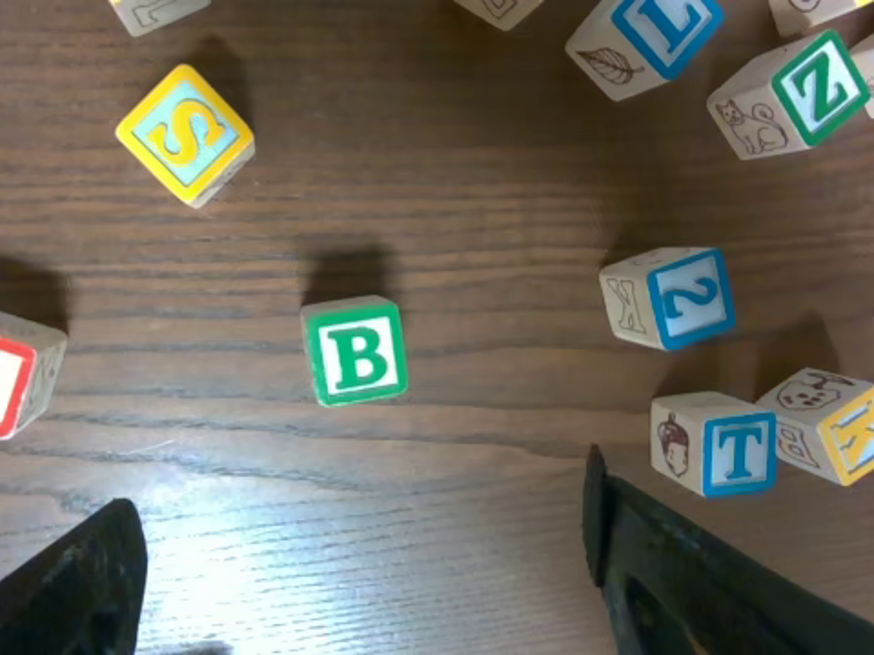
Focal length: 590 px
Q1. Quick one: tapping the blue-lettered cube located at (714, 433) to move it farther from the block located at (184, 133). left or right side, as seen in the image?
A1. left

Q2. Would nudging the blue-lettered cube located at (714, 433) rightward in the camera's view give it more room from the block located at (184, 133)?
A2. yes

